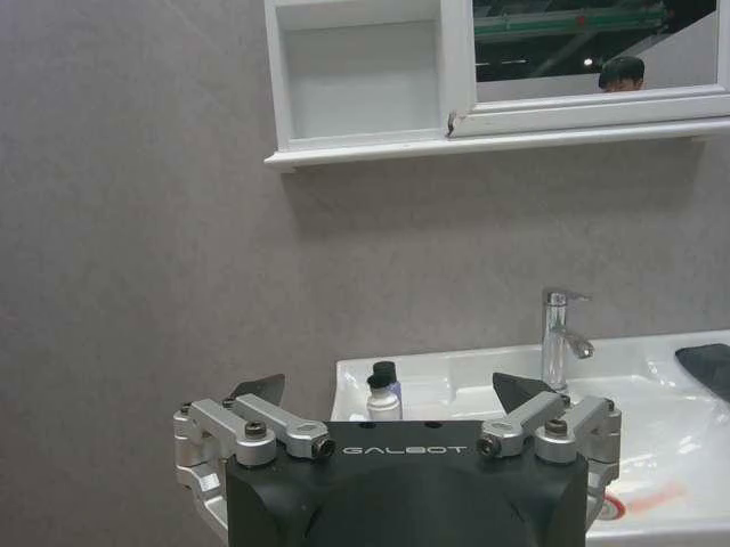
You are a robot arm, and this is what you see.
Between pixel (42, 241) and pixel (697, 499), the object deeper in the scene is pixel (42, 241).
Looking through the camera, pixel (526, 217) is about 793 millimeters away.
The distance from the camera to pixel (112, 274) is 798 millimeters.
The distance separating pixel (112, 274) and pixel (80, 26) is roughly 420 millimeters.
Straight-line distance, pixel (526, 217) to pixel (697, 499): 497 millimeters.
